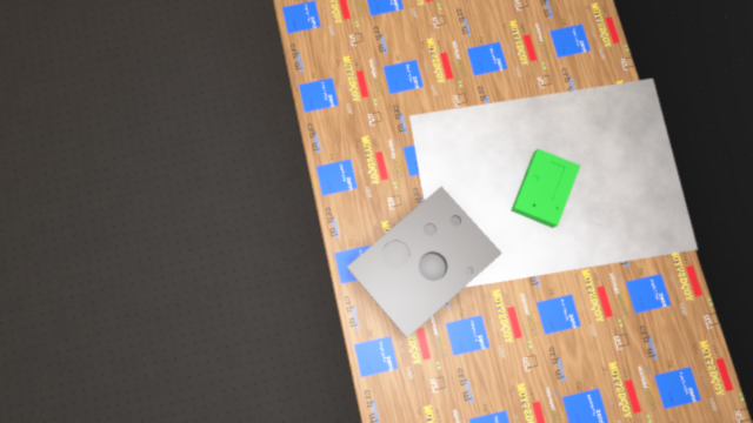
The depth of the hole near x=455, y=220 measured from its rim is 10 mm.
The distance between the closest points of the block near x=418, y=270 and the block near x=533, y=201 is 73 mm.
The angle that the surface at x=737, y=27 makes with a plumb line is 0°.
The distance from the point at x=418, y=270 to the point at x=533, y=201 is 225 mm.
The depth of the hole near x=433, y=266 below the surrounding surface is 31 mm.
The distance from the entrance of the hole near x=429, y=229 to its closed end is 8 mm.
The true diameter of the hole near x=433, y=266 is 44 mm.
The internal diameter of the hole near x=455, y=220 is 17 mm.
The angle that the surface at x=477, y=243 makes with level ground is 0°.
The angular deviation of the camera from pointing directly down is 10°.
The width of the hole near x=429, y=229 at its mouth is 20 mm.
